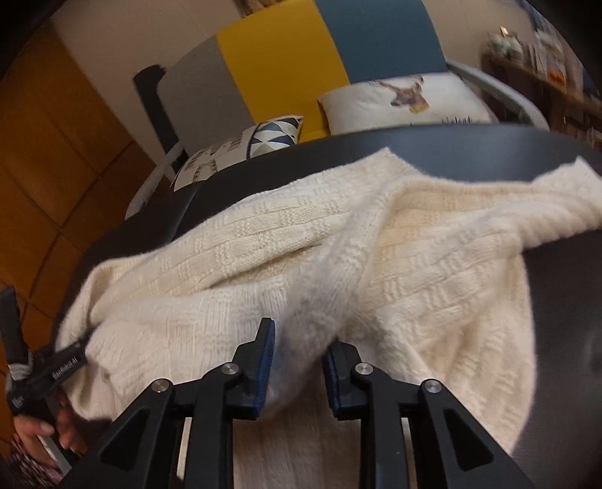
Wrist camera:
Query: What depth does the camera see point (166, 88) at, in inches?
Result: 27.0 inches
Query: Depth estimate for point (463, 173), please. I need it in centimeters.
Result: 18.6 centimeters
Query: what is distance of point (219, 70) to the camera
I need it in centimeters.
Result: 61.0 centimeters
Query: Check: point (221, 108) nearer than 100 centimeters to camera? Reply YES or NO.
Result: YES
